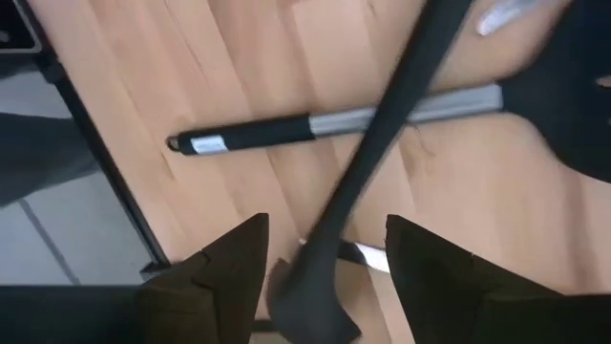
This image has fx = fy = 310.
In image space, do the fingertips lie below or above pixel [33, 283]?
above
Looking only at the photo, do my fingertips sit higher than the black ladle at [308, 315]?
yes
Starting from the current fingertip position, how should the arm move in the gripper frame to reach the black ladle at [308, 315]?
left 0.6 centimetres, down 11.6 centimetres, forward 7.5 centimetres
